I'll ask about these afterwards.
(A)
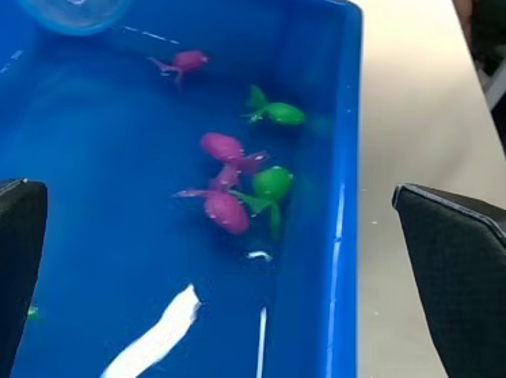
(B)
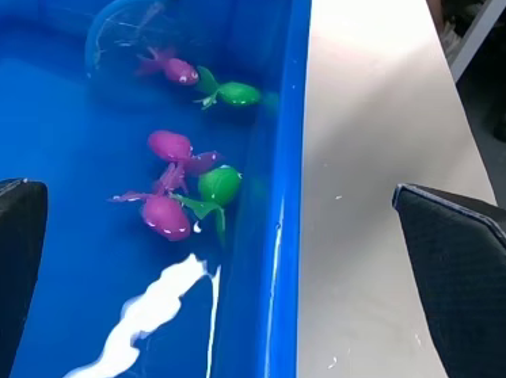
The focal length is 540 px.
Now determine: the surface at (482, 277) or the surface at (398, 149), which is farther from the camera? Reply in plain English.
Probably the surface at (398, 149).
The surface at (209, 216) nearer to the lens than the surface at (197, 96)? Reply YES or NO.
YES
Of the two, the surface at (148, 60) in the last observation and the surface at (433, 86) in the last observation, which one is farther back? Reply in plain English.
The surface at (433, 86) in the last observation is the more distant one.
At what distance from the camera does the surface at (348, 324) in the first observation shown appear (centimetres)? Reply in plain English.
Depth: 16.6 cm.
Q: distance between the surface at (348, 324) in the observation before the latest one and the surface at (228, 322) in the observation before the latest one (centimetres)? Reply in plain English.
Roughly 6.9 cm in a straight line.
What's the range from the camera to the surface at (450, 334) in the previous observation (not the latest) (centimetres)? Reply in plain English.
It's roughly 8.3 cm from the lens.
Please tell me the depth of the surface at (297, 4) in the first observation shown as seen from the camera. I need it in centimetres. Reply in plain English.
Close to 31.3 cm.
